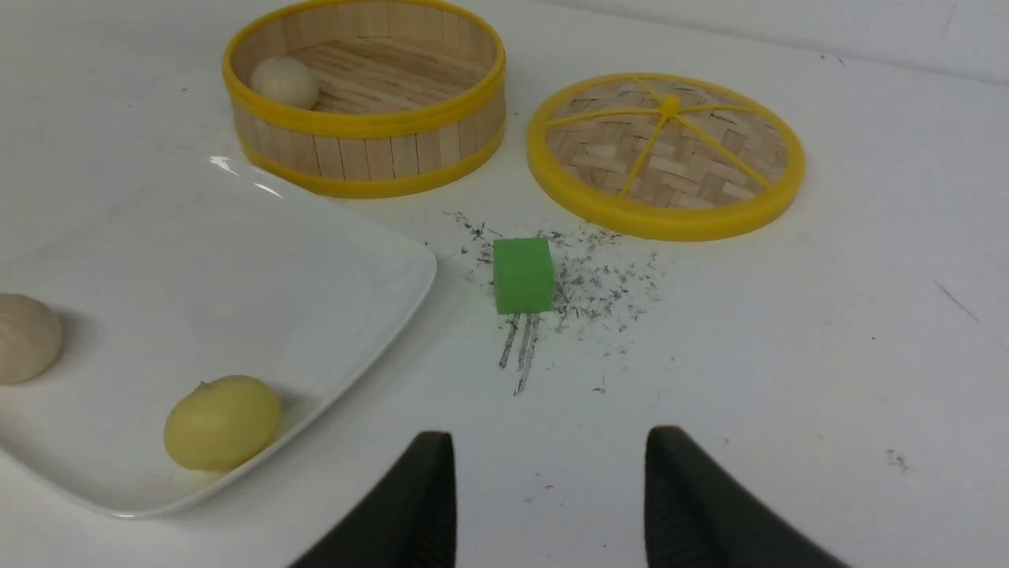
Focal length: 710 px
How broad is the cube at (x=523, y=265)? 36 mm
